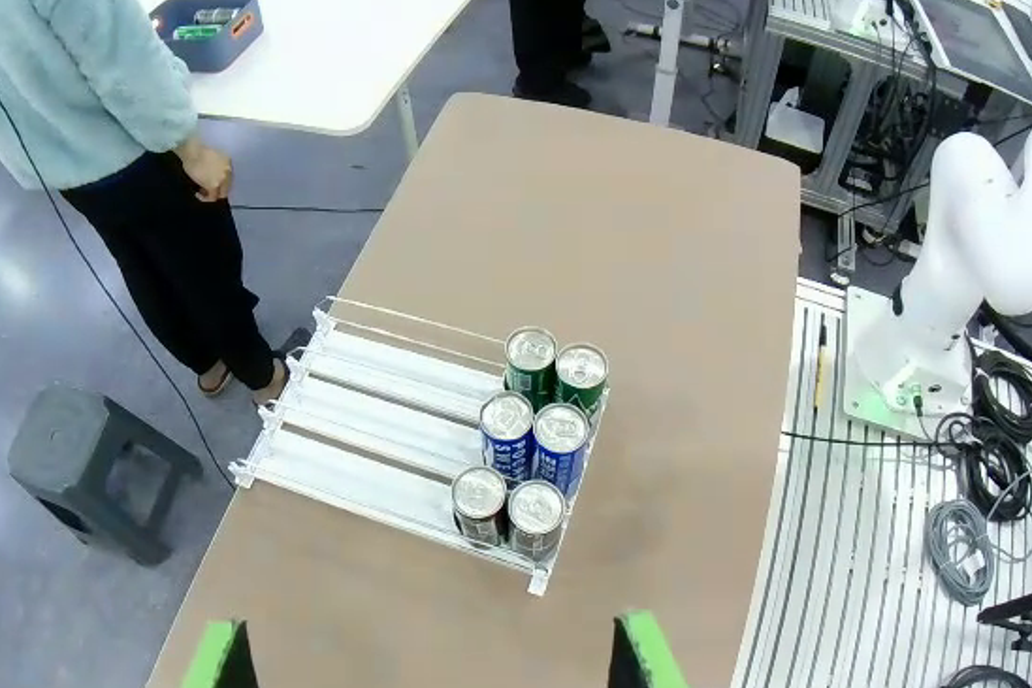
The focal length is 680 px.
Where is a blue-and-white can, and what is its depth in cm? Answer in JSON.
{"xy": [564, 426], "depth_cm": 61.6}
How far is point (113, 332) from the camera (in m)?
2.113
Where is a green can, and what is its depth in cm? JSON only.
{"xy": [579, 360], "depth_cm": 64.7}
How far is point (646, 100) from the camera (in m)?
2.298
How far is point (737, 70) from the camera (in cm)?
234.3
